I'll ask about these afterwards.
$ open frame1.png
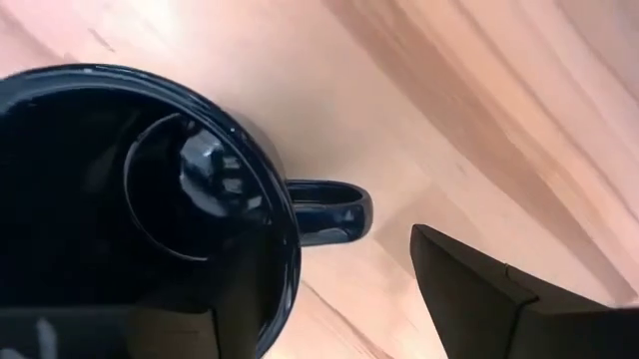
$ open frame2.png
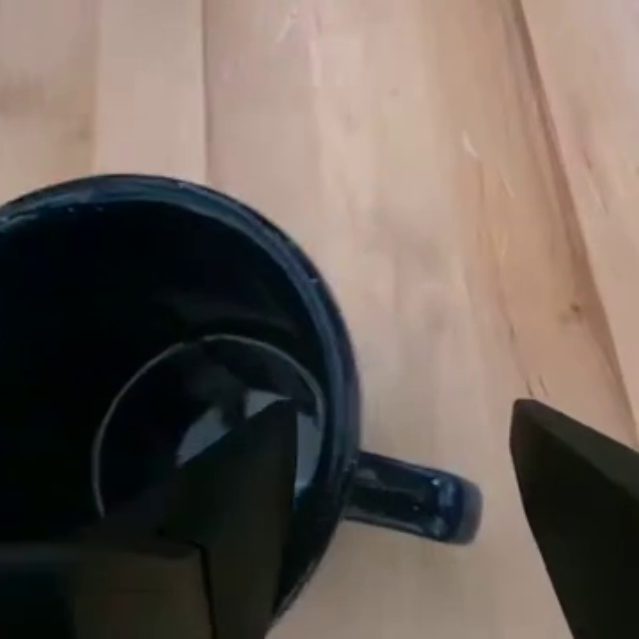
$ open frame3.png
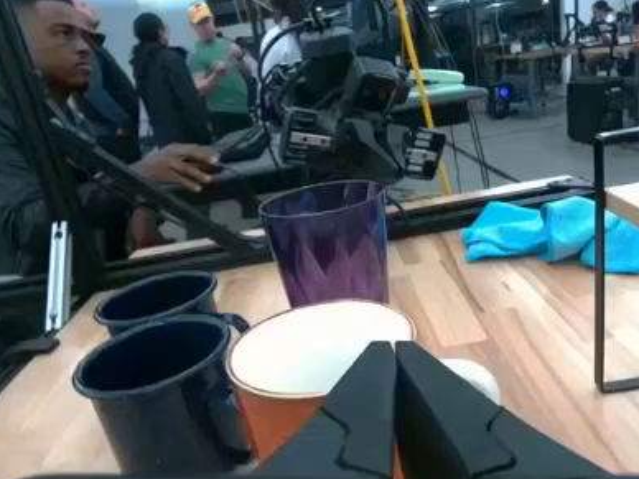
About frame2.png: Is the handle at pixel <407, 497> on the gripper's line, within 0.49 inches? no
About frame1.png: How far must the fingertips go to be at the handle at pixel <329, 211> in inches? 0.4 inches
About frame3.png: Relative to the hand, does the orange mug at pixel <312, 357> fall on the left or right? left
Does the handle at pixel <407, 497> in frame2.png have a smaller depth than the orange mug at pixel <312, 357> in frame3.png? yes
